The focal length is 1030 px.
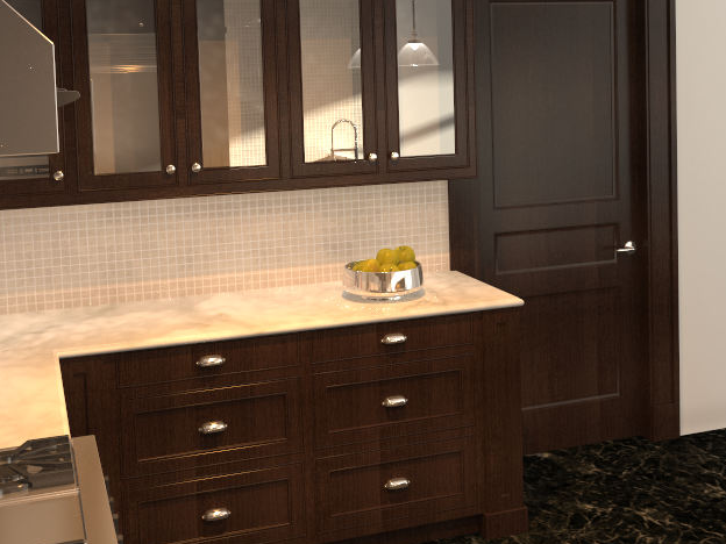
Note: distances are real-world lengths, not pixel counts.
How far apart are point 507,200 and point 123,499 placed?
209cm

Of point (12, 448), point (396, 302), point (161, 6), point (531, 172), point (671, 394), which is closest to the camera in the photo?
point (12, 448)

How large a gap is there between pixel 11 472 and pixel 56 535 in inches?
14.1

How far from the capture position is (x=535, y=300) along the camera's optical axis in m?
4.76

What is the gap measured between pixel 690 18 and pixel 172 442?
9.82ft

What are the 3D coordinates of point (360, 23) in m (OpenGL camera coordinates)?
(-0.01, 0.95, -3.86)

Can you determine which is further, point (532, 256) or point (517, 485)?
point (532, 256)

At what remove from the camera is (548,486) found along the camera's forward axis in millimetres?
4508

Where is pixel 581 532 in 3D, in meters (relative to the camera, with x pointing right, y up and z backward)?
(0.83, -0.99, -4.07)

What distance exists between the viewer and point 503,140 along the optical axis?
4.57m

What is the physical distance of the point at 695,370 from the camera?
5.00m

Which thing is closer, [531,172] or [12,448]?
[12,448]

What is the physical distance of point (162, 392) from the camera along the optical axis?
11.7 feet

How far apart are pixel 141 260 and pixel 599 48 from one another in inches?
89.5

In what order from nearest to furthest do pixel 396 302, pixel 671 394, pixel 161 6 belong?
pixel 161 6, pixel 396 302, pixel 671 394

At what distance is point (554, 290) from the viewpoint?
477cm

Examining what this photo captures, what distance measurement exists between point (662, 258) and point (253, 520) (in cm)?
228

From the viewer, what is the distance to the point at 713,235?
4909 millimetres

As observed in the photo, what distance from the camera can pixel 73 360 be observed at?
3442 millimetres

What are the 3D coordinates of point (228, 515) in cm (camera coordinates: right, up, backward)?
(-47, -84, -373)

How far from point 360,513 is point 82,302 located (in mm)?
1316

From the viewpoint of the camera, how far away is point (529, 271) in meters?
4.72

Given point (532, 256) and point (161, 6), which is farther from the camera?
point (532, 256)
